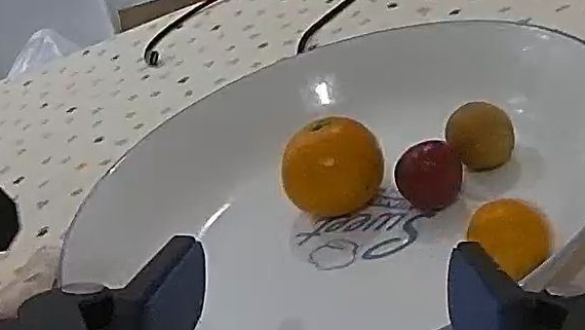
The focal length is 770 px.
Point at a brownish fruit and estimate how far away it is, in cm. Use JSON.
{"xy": [480, 132], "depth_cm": 27.7}
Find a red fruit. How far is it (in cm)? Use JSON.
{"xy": [429, 170], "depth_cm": 27.0}
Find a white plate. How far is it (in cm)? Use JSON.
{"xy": [303, 299], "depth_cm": 25.4}
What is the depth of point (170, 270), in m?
0.117
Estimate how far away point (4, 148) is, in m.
0.494
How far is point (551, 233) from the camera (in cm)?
22.2
